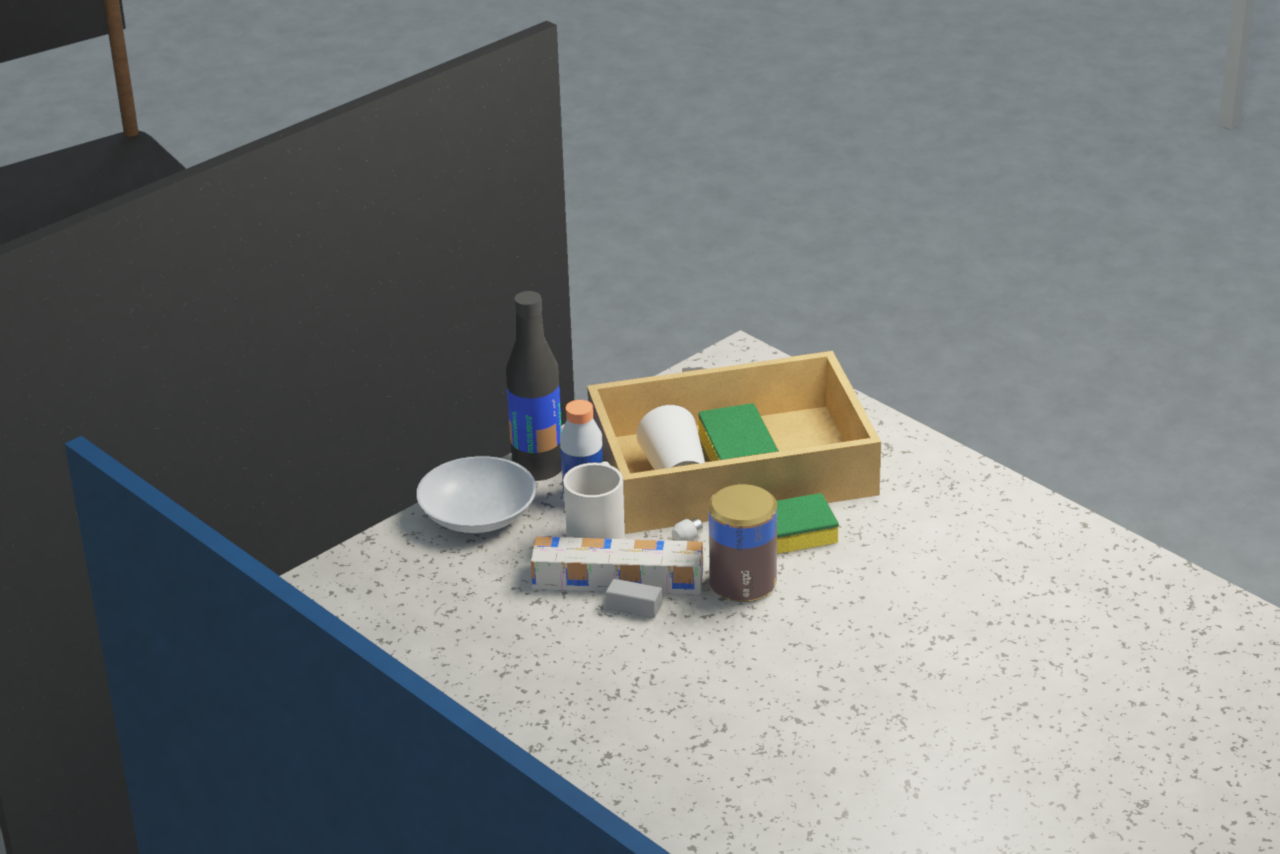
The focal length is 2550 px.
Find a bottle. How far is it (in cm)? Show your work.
Location: (533, 393)
Opposite edges: (507, 387), (558, 384)
Apparent size = sqrt((558 - 507)^2 + (387 - 384)^2) = 51 px
Real size: about 5.8 cm
Distance = focal length * real size / apparent size = 2550 * 5.8 / 51 = 290.0 cm
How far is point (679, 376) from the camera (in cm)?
301.8
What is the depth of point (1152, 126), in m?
5.67
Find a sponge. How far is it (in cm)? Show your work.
Location: (805, 523)
Opposite edges: (777, 527), (834, 517)
Apparent size = sqrt((834 - 777)^2 + (527 - 517)^2) = 58 px
Real size: about 6.6 cm
Distance = focal length * real size / apparent size = 2550 * 6.6 / 58 = 290.2 cm
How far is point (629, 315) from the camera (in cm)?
505.6
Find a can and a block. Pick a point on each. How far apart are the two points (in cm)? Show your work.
Can: pixel (742, 543), depth: about 272.7 cm
Block: pixel (634, 598), depth: about 274.9 cm
Gap across the image: about 13.0 cm
Depth gap = 274.9 - 272.7 = 2.2 cm
Straight-line distance = sqrt(gap across the image^2 + depth gap^2) = sqrt(13.0^2 + 2.2^2) = 13.2 cm
